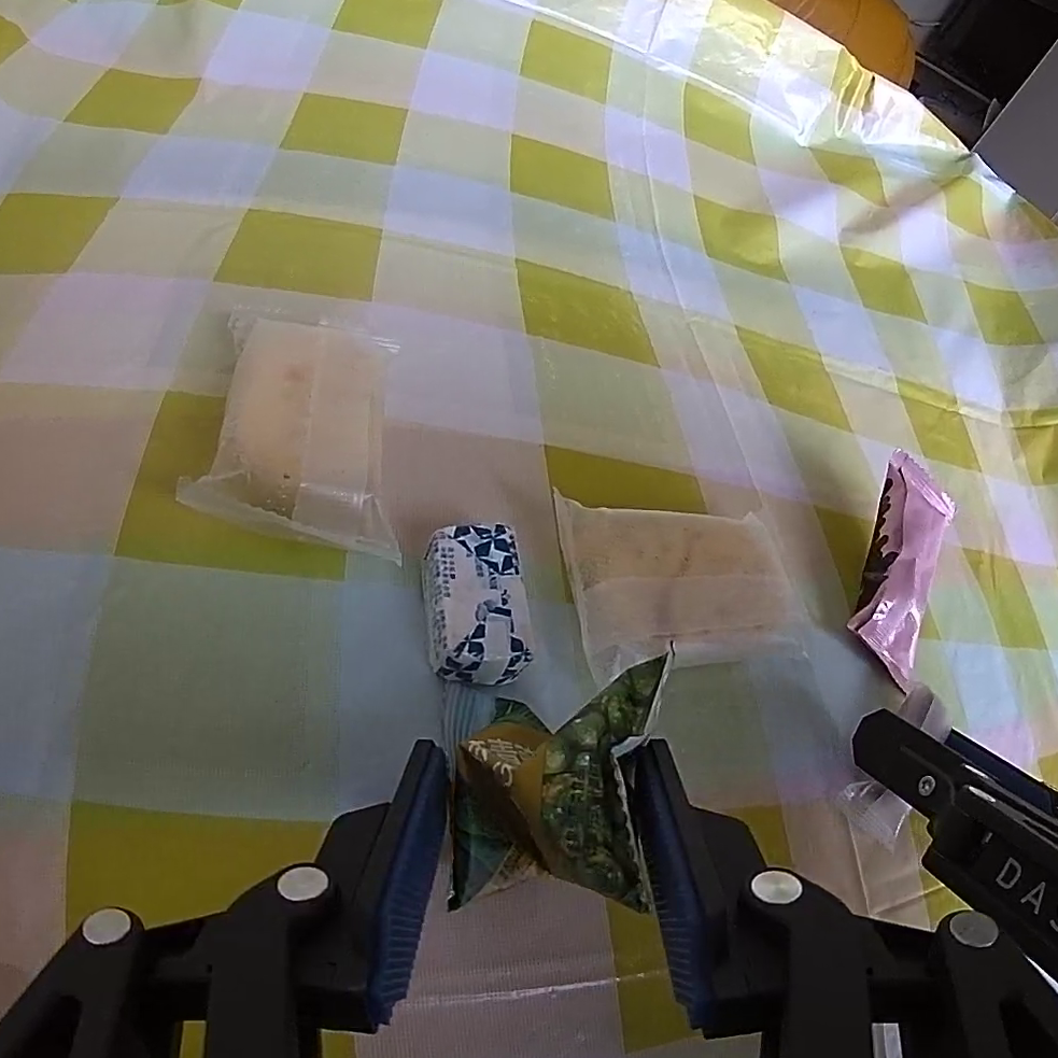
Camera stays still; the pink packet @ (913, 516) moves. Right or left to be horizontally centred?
left
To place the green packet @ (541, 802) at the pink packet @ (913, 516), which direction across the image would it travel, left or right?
right
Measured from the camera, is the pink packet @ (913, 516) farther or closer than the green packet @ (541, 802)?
farther
